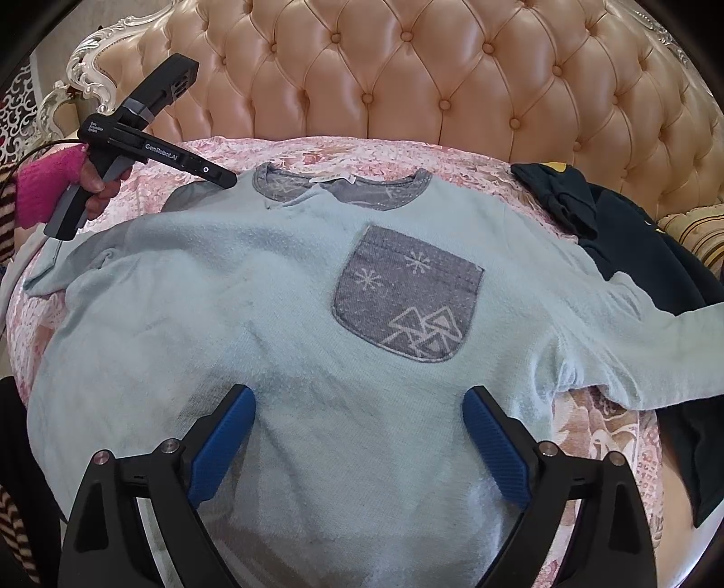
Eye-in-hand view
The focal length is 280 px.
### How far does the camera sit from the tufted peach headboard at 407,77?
About 37 centimeters.

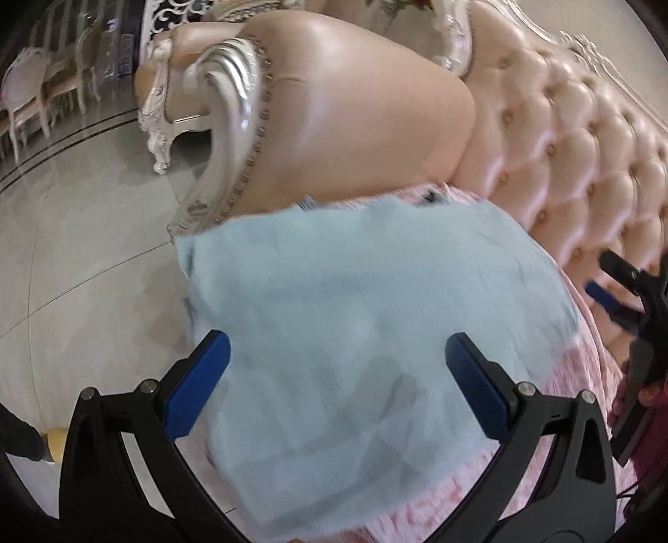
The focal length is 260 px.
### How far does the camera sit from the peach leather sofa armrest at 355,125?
About 28 centimeters.

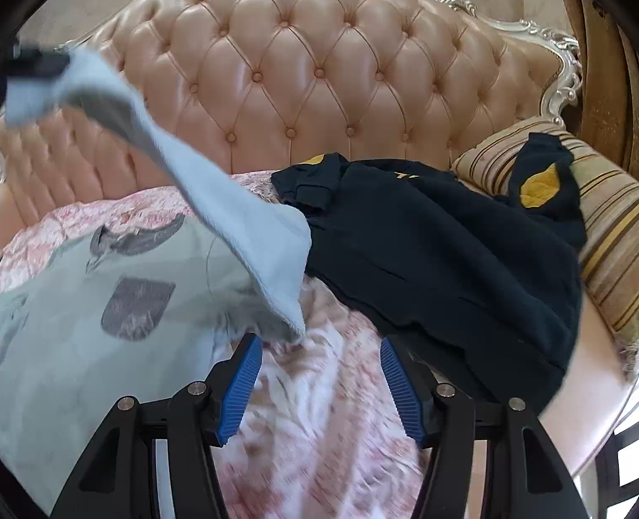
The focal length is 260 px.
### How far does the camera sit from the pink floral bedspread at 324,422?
About 15 centimeters.

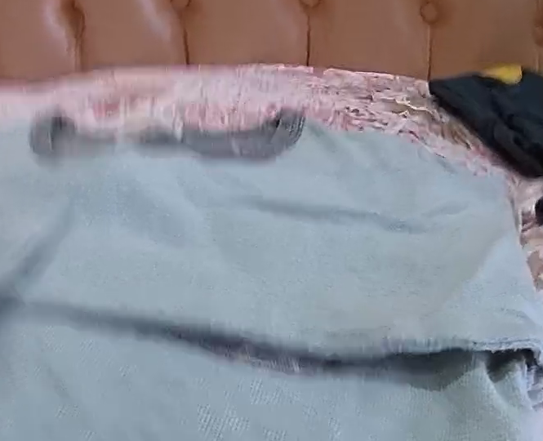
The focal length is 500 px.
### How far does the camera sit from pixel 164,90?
About 43 centimeters.

